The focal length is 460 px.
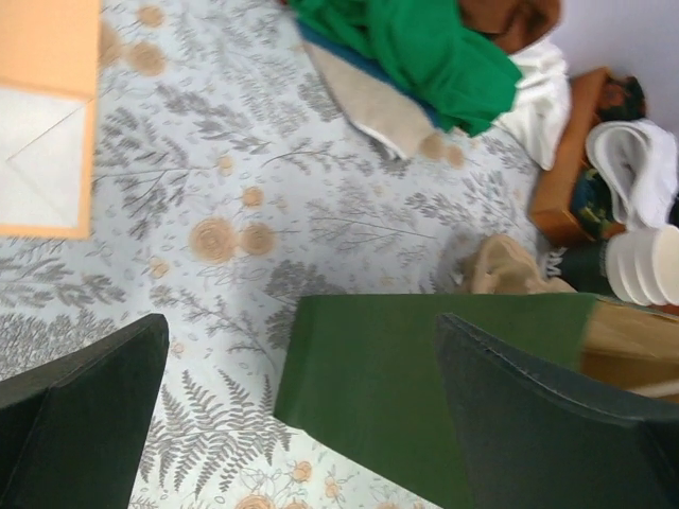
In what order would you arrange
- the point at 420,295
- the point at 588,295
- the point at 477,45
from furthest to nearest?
1. the point at 477,45
2. the point at 420,295
3. the point at 588,295

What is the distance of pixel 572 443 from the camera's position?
7.5cm

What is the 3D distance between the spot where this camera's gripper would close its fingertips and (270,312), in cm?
26.5

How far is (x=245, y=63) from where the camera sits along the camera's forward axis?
0.419 meters

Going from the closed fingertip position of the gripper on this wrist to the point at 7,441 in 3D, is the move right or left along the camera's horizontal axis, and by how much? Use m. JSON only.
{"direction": "left", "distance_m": 0.039}

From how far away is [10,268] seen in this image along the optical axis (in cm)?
30.0

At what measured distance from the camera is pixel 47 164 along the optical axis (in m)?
0.316

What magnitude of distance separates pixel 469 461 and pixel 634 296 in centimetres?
51.4

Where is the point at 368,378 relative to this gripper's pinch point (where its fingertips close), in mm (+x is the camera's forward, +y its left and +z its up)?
(152, -31, -61)

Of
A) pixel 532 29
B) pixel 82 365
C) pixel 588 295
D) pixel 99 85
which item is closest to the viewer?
pixel 82 365

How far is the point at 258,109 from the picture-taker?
16.59 inches

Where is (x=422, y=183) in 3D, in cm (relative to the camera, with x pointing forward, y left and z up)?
(52.8, -9.3, 8.0)

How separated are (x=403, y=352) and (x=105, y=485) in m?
0.202

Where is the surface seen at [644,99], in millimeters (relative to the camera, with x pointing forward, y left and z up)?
(689, -441, 226)

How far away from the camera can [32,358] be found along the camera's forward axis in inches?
11.89

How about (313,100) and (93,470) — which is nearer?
(93,470)

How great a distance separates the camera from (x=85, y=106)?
0.334 m

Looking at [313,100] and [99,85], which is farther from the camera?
[313,100]

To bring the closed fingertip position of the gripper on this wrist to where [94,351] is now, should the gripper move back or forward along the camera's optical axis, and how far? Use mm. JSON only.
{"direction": "back", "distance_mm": 46}

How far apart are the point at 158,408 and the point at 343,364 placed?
0.151 meters

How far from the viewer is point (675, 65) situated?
65.3 cm

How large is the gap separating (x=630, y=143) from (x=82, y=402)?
0.676m

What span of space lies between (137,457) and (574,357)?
0.172 m

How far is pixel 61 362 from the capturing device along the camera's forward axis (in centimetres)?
9.6

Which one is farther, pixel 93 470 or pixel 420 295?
pixel 420 295

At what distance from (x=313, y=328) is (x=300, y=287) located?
57 mm

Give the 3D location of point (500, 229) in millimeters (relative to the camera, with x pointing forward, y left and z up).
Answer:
(595, -203, 32)
